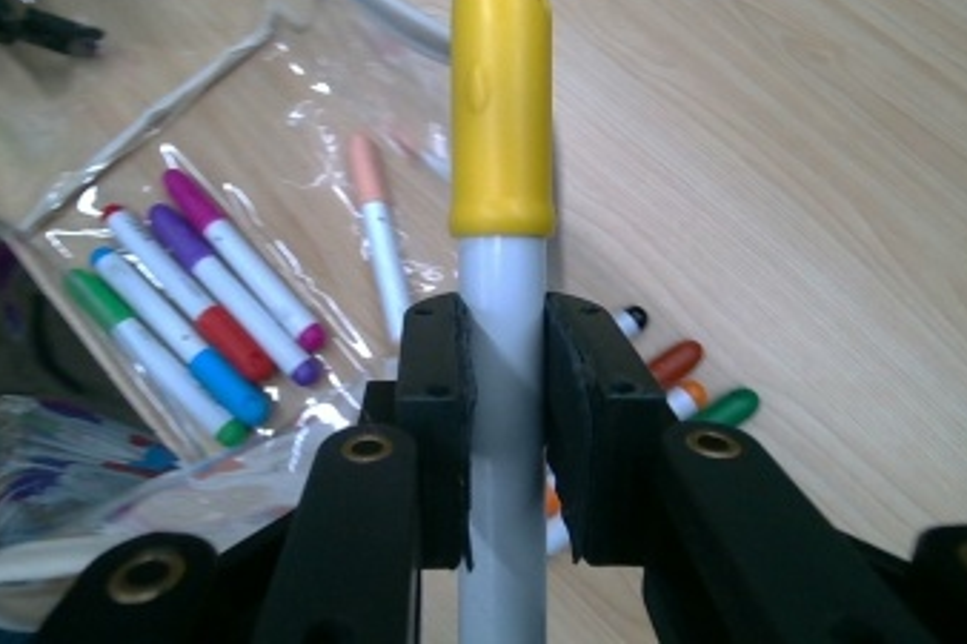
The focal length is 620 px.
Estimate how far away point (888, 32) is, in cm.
36.3
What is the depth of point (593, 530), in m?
0.08
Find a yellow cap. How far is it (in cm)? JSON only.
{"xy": [502, 98], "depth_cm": 10.1}
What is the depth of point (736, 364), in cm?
31.6
